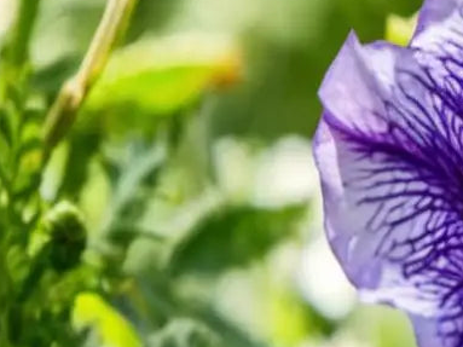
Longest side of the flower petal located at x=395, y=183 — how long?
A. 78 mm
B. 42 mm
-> B
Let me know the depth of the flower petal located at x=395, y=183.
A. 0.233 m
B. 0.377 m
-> B
